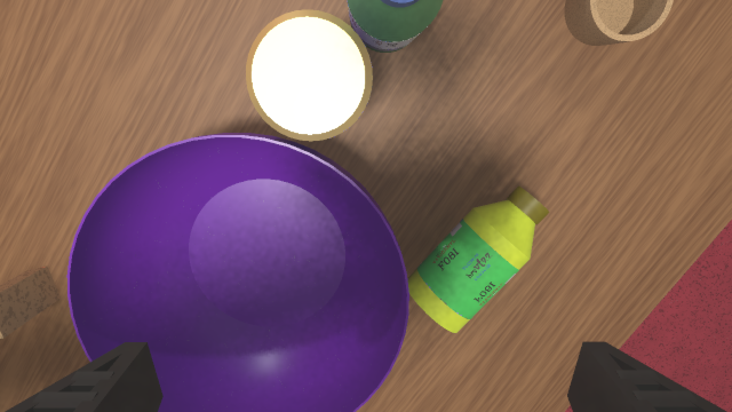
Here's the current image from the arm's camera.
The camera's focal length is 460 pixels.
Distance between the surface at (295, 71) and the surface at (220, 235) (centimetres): 18.7
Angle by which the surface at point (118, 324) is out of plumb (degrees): 12
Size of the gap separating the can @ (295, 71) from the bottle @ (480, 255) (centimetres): 11.4
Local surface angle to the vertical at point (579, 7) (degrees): 1
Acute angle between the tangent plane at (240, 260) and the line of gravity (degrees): 90
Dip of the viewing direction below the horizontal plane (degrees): 76
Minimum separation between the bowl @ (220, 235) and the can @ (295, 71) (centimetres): 0.7
